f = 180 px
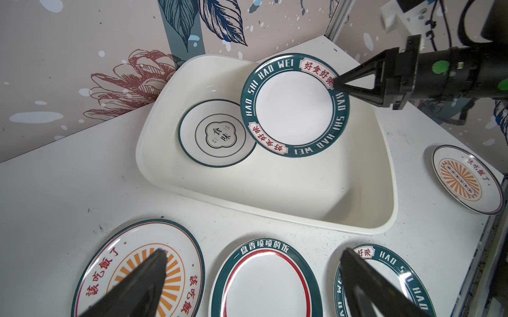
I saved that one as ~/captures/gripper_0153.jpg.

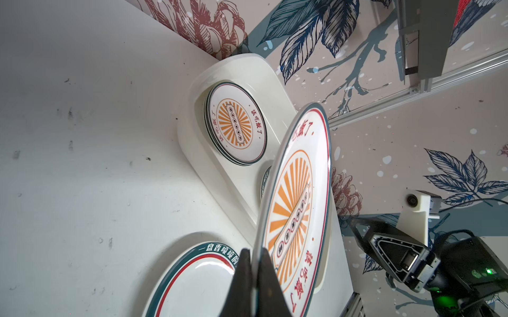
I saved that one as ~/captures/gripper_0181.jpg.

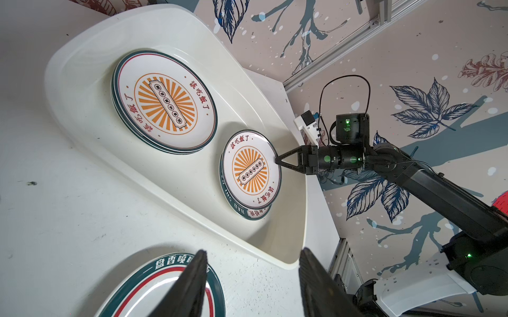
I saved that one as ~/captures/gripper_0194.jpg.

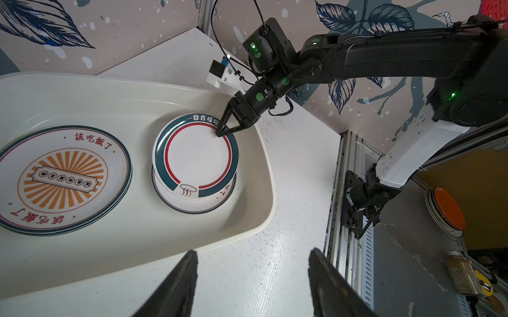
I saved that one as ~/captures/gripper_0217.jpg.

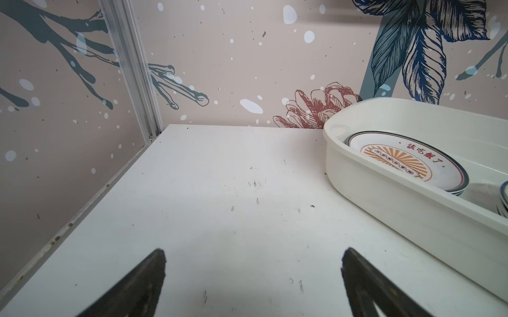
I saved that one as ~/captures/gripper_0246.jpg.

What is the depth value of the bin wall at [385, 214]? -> About 9.1 inches.
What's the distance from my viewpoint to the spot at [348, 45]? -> About 16.1 inches.
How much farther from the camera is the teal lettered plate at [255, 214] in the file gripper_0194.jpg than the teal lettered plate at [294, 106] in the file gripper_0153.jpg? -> 3.4 inches.
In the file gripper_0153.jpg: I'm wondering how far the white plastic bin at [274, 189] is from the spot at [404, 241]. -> About 11.5 inches.
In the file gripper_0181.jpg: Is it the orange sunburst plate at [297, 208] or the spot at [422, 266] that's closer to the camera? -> The orange sunburst plate at [297, 208].
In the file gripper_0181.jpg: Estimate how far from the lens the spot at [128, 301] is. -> About 8.3 inches.
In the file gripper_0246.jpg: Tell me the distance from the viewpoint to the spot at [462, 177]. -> About 11.2 inches.
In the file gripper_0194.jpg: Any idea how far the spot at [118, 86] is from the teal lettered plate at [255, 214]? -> About 13.1 inches.
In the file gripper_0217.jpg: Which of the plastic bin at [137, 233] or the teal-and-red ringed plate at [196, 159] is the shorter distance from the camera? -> The plastic bin.
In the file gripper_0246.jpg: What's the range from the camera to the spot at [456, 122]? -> About 14.2 inches.
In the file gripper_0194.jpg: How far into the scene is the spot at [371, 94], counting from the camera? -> About 27.1 inches.
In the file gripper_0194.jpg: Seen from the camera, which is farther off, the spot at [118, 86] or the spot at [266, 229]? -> The spot at [266, 229].
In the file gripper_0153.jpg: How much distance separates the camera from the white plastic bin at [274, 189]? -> About 15.1 inches.
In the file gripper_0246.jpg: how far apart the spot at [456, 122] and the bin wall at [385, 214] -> About 12.0 inches.
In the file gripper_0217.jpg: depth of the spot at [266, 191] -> About 15.4 inches.
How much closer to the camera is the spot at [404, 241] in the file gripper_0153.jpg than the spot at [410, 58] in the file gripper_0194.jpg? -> 9.3 inches.
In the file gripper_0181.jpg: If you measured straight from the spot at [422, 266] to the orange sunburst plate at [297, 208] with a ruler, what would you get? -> About 10.3 inches.
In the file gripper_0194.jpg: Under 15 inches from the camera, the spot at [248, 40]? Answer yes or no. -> No.
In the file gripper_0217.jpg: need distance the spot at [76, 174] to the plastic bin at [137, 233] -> About 5.7 inches.
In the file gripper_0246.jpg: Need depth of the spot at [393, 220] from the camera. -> About 8.9 inches.
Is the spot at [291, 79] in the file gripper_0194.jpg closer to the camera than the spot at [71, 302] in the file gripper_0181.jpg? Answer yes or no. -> No.
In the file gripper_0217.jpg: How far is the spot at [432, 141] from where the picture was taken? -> About 13.1 inches.
